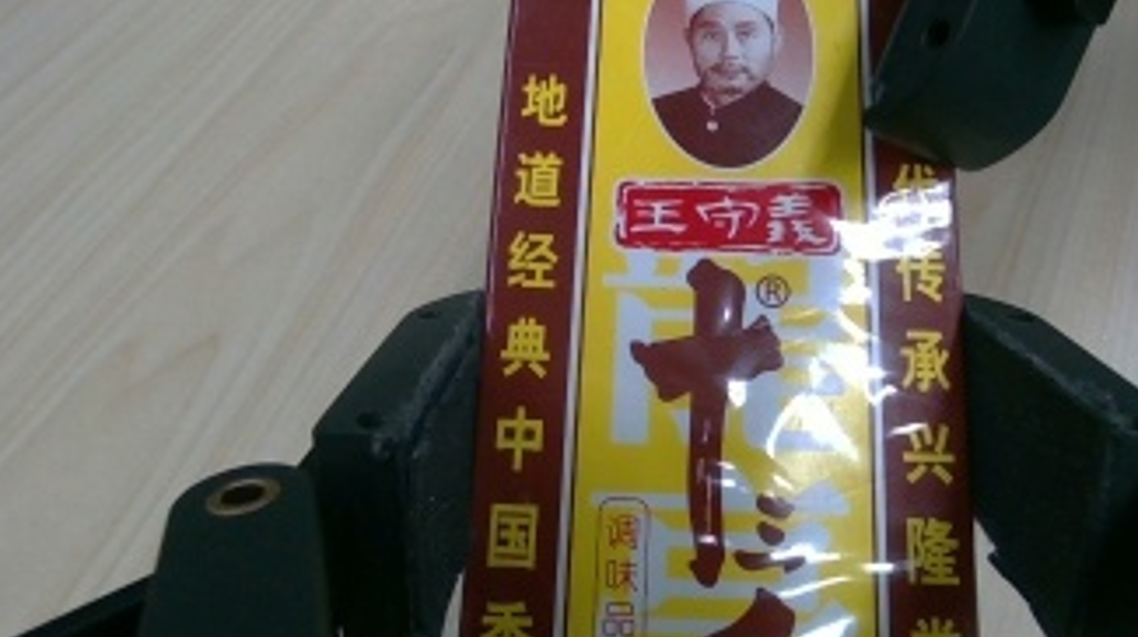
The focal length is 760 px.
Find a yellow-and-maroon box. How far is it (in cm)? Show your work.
Pixel: (723, 565)
Endpoints: (488, 297), (957, 297)
Size in pixels = 957 - 488 = 469 px
Actual size: about 5.1 cm
Distance from the camera = focal length * actual size / size in pixels = 760 * 5.1 / 469 = 8.3 cm
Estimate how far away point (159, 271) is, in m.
0.207
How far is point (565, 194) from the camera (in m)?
0.085
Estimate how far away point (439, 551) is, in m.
0.070
